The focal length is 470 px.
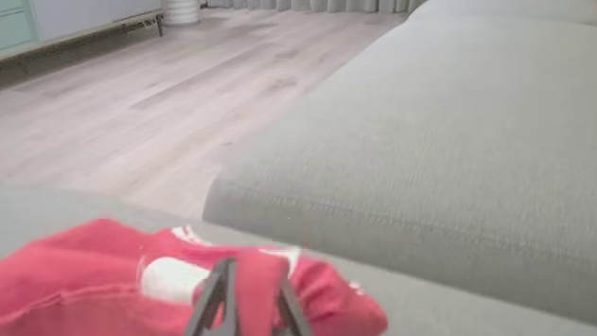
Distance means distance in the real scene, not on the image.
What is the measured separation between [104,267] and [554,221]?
43.5cm

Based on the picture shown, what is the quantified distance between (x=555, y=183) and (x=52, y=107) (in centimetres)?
191.9

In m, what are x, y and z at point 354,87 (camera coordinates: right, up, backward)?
(0.091, 0.130, -0.817)

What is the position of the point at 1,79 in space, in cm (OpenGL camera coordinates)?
(-154.3, 47.2, -233.9)

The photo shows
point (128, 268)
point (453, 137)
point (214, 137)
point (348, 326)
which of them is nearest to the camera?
point (128, 268)

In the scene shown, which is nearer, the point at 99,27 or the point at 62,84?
the point at 62,84

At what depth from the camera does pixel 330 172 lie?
0.571 m

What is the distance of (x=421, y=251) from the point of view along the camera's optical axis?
0.499m

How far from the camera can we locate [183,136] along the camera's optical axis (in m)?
1.603

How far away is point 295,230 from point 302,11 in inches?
136.24

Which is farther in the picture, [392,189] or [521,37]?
[521,37]

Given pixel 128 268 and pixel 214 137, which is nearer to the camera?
pixel 128 268

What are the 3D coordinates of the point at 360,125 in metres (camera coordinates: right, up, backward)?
(0.083, 0.056, -0.662)

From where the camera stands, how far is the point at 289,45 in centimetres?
278.5

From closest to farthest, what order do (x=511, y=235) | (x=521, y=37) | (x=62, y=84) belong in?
(x=511, y=235) < (x=521, y=37) < (x=62, y=84)

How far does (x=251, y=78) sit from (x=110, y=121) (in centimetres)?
72.6

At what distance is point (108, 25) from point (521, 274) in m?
2.759

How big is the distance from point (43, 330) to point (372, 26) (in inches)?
126.83

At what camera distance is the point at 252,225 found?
0.566 m

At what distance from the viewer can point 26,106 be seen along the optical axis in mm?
1938

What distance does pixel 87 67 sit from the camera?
247.2 cm

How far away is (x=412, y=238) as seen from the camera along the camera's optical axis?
19.84 inches

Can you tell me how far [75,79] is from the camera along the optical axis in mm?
2273
